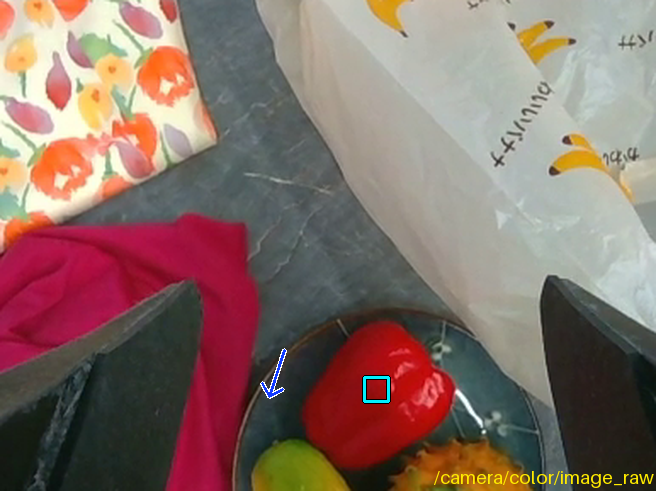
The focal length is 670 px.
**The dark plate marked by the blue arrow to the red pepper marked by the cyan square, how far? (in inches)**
3.2 inches

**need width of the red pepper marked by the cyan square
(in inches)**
3.5 inches

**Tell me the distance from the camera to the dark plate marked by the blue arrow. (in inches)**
17.3 inches

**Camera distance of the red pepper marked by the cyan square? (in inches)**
15.8 inches

